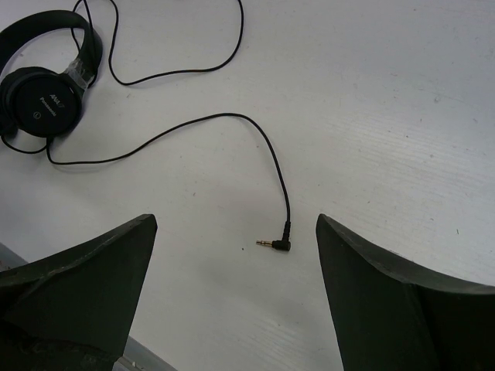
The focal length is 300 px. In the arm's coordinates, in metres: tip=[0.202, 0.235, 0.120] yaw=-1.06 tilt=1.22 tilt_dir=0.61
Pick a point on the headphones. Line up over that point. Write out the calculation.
Headphones: pixel (40, 100)
Going straight down, the gripper lands at: (275, 249)
Offset right in the picture ≈ -0.225 m
Offset up in the picture ≈ 0.149 m
Picture right, in the arm's axes = (cos(yaw), sin(yaw)) = (cos(-1.06), sin(-1.06)) = (0.489, -0.872)
Picture up, in the arm's axes = (-sin(yaw), cos(yaw)) = (0.872, 0.489)
Move = offset right · picture right + offset up · picture up = -0.225 · (0.489, -0.872) + 0.149 · (0.872, 0.489) = (0.020, 0.269) m
Target = tip + move = (0.202, 0.235) + (0.020, 0.269) = (0.222, 0.504) m
Distance to move = √(0.020² + 0.269²) = 0.270 m
Already lined up (within 0.02 m)? 0.270 ≥ 0.02, so no
